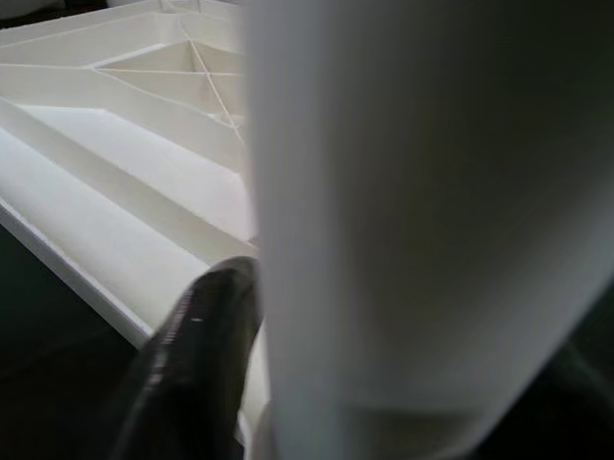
Q: Is the surface at (543,223) nearer the camera than the surface at (487,99) is? Write 1 for yes and 0 for no.
A: 0
Q: Compute the depth of the surface at (201,305) in camera coordinates. In cm, please.
A: About 6.7 cm
Q: Looking at this photo, what's the depth of the surface at (370,80)? In cm, please.
A: About 6.7 cm
Q: Give me the depth of the surface at (440,170). In cm, please.
A: About 6.3 cm
Q: How far is the surface at (465,444) from where the picture was taken? In cm, please.
A: About 6.2 cm
Q: So how far away from us is the surface at (508,171) in this picture? In cm, please.
A: About 6.5 cm
Q: Please compute the straight-line distance between the surface at (370,80) and the surface at (440,170). In cm, please.
A: About 1.9 cm
